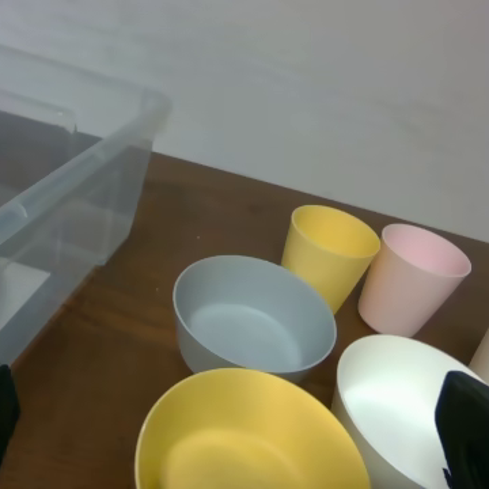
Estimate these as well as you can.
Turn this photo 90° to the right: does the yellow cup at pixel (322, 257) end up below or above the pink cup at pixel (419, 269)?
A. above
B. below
A.
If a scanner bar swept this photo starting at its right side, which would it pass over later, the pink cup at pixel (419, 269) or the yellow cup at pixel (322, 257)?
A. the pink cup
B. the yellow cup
B.
